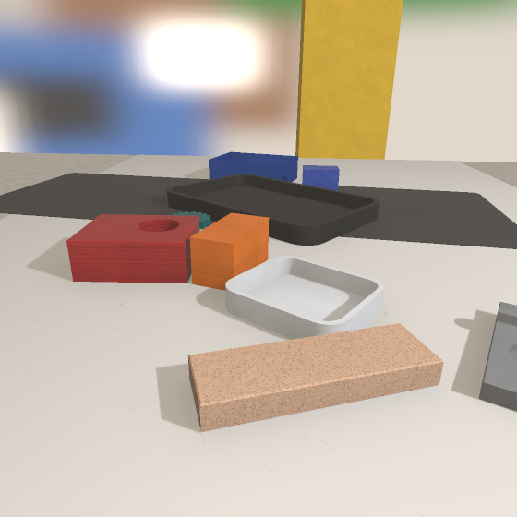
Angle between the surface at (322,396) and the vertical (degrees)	0°
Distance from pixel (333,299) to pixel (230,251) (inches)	3.3in
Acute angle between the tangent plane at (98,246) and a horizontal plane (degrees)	90°
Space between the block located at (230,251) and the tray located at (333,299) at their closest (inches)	0.3in
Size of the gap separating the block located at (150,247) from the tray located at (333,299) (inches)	1.8in
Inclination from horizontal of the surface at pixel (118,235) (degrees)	0°
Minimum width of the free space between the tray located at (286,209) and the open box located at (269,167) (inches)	0.3in
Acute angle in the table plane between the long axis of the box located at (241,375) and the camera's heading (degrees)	74°
